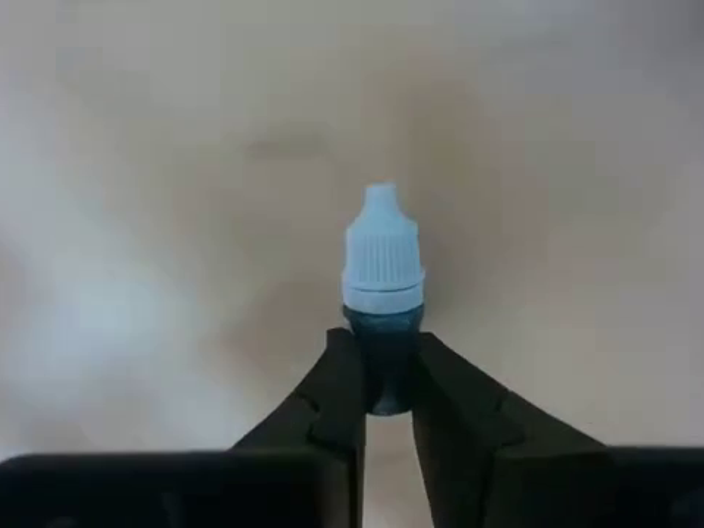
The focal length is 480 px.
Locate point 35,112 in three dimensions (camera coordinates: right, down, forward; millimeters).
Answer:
(-79, -38, 115)

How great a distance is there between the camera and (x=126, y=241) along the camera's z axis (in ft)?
0.410

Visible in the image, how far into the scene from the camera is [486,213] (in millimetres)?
112

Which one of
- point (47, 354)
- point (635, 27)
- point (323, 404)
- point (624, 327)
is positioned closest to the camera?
point (323, 404)

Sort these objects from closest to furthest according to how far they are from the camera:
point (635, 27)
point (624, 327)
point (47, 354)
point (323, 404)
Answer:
point (323, 404), point (635, 27), point (624, 327), point (47, 354)

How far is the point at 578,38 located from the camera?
0.320 feet

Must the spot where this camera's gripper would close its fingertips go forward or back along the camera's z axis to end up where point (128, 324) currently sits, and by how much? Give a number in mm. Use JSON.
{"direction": "forward", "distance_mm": 25}

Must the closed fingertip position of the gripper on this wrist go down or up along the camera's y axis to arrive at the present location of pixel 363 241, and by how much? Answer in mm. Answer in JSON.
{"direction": "up", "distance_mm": 24}

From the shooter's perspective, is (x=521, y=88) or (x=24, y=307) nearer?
(x=521, y=88)

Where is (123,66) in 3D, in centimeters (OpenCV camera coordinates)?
(-5.4, -4.6, 10.9)

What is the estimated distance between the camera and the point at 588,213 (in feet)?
0.358

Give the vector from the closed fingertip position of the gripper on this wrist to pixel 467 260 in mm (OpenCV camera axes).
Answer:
(20, -20, 7)

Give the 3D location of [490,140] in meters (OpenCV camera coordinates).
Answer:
(0.031, -0.027, 0.106)

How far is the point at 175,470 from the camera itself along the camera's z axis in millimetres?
34

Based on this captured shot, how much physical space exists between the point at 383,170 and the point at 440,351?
0.044 metres

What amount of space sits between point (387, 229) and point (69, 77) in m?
0.086

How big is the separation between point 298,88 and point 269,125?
1.1 centimetres

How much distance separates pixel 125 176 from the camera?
119 mm

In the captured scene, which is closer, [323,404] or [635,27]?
[323,404]

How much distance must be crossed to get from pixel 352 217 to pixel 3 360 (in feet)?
0.394

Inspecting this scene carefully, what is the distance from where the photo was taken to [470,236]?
0.114m

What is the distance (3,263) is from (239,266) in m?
0.071

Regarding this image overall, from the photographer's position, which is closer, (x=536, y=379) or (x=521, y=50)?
(x=521, y=50)

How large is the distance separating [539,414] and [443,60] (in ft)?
0.241

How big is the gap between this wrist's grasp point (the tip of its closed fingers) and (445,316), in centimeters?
2.1

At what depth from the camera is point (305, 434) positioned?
6.1cm

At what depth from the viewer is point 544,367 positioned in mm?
124
